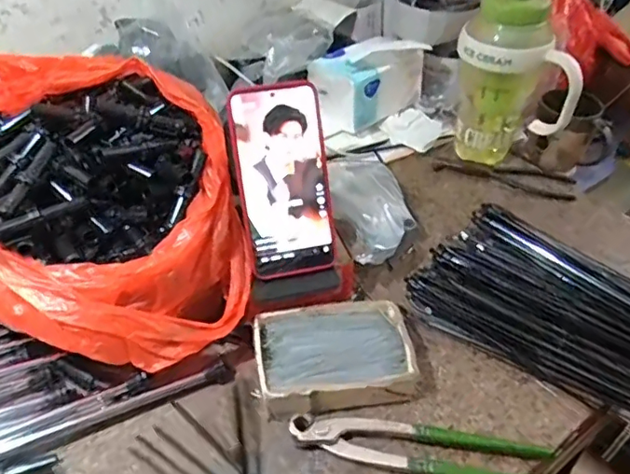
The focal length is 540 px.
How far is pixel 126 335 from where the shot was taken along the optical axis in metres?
0.42

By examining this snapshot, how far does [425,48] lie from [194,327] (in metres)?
0.52

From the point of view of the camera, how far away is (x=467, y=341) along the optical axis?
508 mm

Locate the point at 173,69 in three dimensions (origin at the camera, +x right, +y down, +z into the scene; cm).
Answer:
(-16.5, -19.5, 63.5)

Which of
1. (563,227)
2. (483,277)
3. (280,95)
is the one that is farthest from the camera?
(563,227)

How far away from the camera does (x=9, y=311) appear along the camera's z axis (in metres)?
0.41

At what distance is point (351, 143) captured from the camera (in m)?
0.74

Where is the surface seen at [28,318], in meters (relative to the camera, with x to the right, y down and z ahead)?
(-0.218, 0.062, 0.413)

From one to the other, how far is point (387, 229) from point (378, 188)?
47 millimetres

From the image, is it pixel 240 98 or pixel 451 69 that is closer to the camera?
pixel 240 98

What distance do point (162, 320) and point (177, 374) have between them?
0.08 metres

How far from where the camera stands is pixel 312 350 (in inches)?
18.41

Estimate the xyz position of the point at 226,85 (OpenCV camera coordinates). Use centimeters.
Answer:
(-11.7, -20.1, 72.0)

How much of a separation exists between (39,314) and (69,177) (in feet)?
0.39

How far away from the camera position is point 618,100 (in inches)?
38.53

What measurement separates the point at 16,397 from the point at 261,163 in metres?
0.28

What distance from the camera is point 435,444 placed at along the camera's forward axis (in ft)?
1.38

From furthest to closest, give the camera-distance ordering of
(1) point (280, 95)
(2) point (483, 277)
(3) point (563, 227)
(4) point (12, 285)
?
(3) point (563, 227) → (2) point (483, 277) → (1) point (280, 95) → (4) point (12, 285)

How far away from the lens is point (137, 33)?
655 mm

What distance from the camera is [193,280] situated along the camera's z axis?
449mm

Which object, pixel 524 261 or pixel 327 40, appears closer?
pixel 524 261

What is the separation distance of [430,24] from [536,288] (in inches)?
16.43
